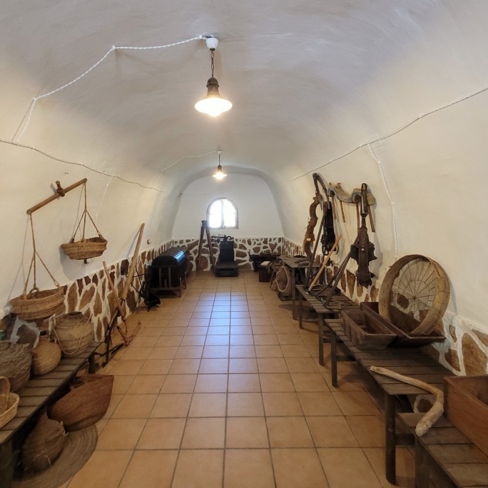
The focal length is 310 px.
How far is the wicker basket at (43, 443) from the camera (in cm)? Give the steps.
Endpoints: (59, 421), (26, 472)
Physical span ≈ 38.3 cm
Span in pixels = √((59 - 26)² + (472 - 421)²) = 61 px
Depth = focal length × physical span / span in pixels = 310 × 38.3 / 61 = 194.6 cm
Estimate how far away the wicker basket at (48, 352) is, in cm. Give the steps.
Endpoints: (46, 334), (46, 374)
Physical span ≈ 29.0 cm
Span in pixels = 374 - 334 = 40 px
Depth = focal length × physical span / span in pixels = 310 × 29.0 / 40 = 224.8 cm
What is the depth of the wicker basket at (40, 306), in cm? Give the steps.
Endpoints: (10, 307), (64, 299)
Physical span ≈ 38.5 cm
Span in pixels = √((64 - 10)² + (307 - 299)²) = 55 px
Depth = focal length × physical span / span in pixels = 310 × 38.5 / 55 = 217.0 cm
